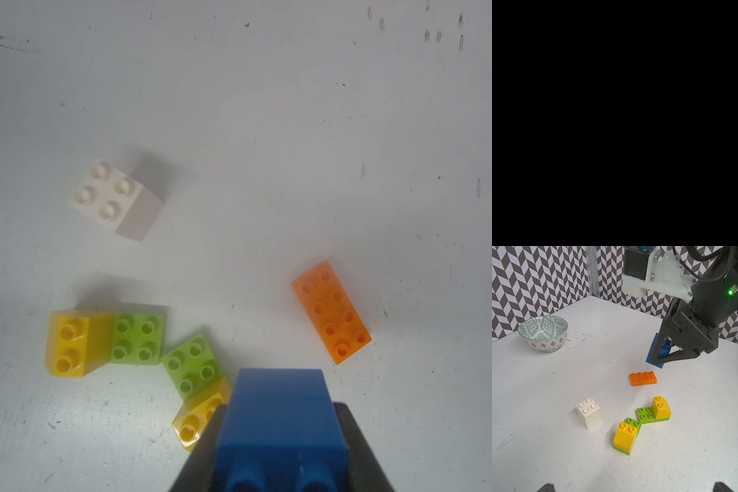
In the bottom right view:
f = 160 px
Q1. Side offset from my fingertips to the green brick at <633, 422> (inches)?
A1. 0.7in to the right

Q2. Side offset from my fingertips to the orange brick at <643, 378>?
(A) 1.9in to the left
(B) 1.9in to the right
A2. B

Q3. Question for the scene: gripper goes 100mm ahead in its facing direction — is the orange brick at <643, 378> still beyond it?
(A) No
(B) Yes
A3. B

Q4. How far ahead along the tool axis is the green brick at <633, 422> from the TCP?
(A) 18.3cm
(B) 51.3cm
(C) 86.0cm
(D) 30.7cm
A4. A

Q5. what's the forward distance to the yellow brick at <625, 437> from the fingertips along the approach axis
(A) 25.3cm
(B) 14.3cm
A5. B

